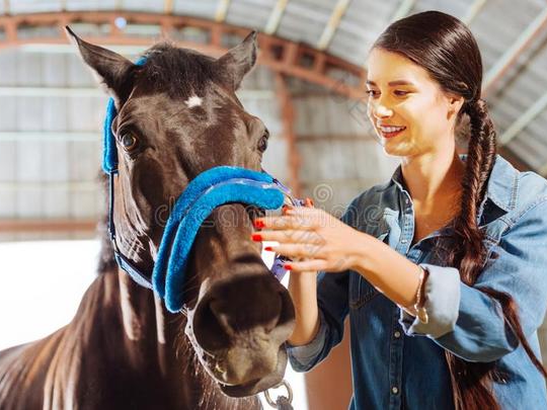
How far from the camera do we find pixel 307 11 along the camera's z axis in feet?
27.2

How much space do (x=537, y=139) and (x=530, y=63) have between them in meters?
1.19

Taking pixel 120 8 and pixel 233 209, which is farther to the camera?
pixel 120 8

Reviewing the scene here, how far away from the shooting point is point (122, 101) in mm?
1483

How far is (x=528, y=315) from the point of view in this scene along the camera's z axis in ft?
3.62

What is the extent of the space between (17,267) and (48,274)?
0.62 m

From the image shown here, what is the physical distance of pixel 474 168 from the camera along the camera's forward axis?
1.31 metres

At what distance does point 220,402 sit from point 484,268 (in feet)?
2.37

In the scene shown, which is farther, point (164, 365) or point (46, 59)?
point (46, 59)

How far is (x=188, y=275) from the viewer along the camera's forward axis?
3.91 feet

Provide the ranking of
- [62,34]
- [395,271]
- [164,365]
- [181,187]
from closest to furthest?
[395,271]
[181,187]
[164,365]
[62,34]

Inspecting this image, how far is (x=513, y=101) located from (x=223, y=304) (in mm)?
8190

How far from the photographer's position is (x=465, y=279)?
117 centimetres

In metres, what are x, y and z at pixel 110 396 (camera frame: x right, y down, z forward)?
(-0.38, 0.45, 1.51)

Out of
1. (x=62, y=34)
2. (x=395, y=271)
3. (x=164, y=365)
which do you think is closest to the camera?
(x=395, y=271)

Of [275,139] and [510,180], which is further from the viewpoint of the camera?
[275,139]

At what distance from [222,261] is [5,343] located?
5266mm

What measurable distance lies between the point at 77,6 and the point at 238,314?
7901mm

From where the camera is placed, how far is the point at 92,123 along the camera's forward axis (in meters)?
8.19

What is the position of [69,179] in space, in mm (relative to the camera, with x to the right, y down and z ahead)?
(-2535, -314, 7934)

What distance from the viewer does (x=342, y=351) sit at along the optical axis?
299 cm

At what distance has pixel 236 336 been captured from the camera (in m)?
1.06

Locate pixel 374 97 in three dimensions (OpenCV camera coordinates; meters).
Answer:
(0.21, -0.23, 1.35)
